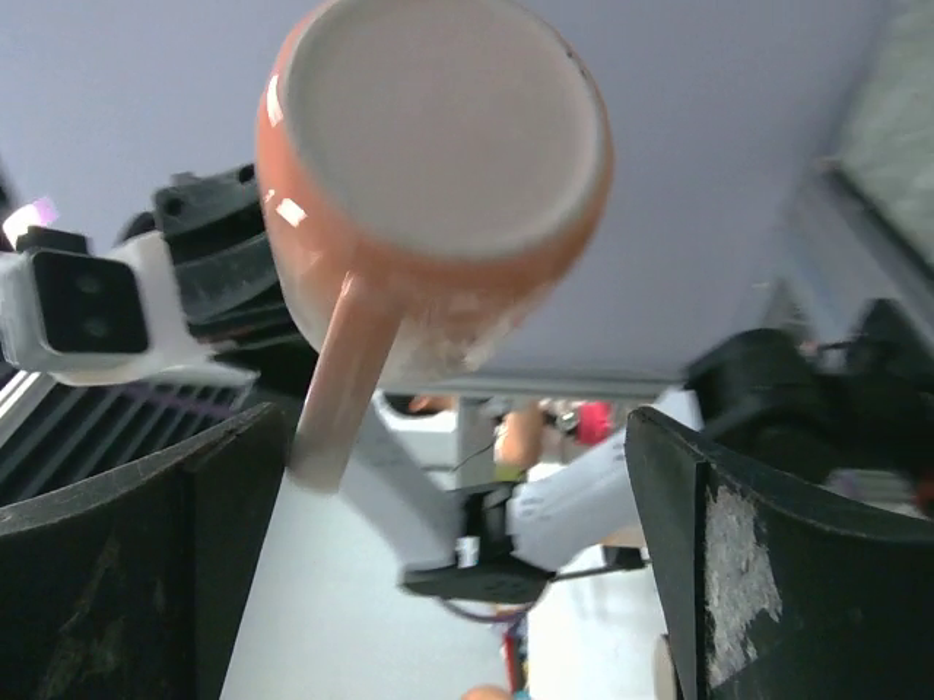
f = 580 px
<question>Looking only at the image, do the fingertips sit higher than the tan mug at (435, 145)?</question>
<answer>No.</answer>
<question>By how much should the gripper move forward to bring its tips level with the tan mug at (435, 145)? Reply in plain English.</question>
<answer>It's 2.3 cm.</answer>
